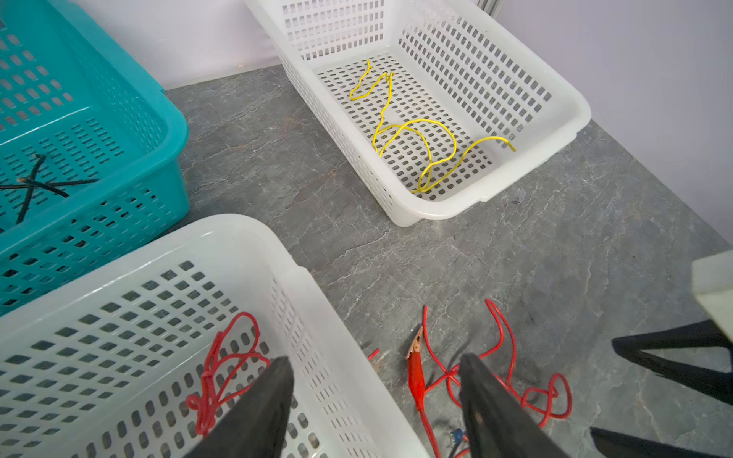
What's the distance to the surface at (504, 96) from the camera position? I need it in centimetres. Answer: 33.8
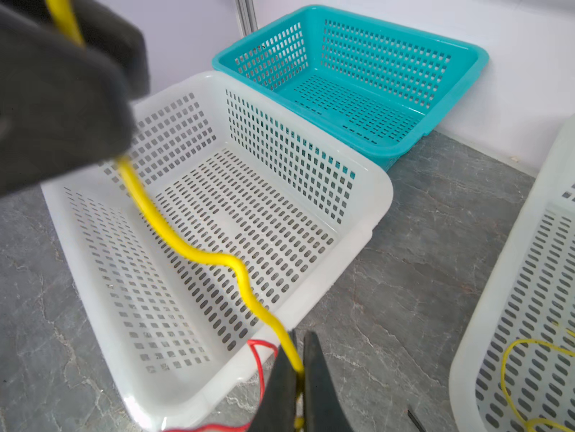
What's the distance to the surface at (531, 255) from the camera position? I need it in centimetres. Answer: 26.8
